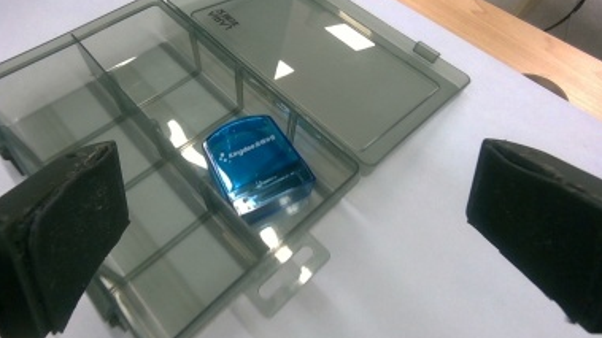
(1) I'm about to grab the small blue translucent case. How wide is it?
Options: 2.7 cm | 1.4 cm | 9.1 cm | 4.9 cm
Solution: 4.9 cm
